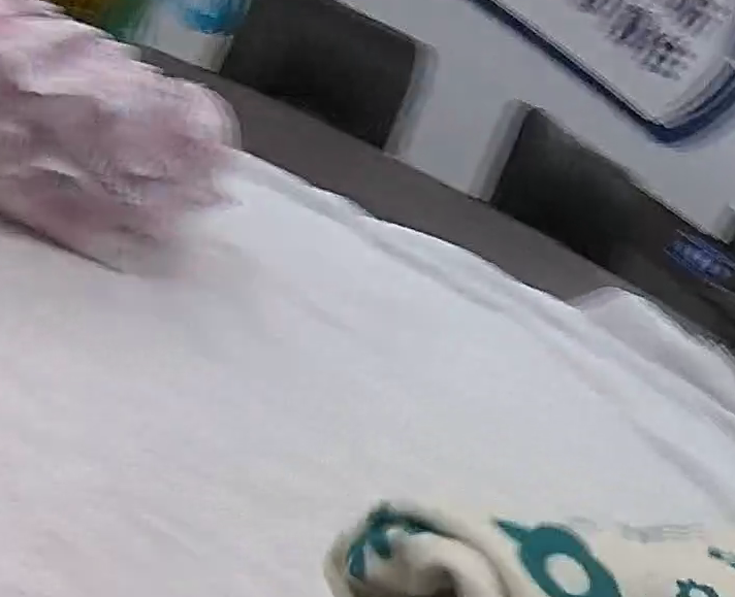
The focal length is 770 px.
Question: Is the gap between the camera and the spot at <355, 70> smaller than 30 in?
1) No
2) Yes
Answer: 1

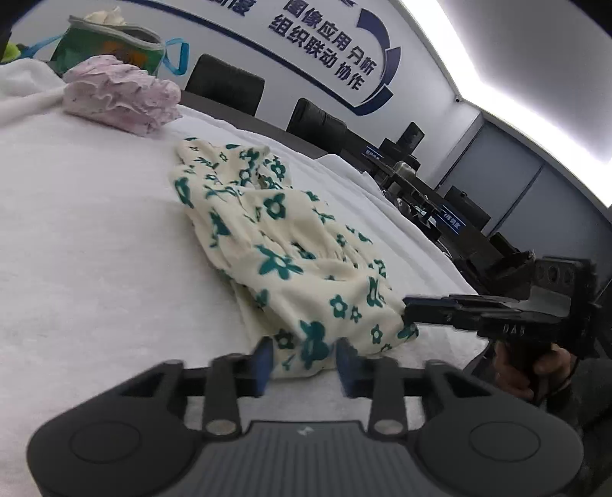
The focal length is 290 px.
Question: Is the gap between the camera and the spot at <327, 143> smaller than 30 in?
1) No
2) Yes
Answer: 1

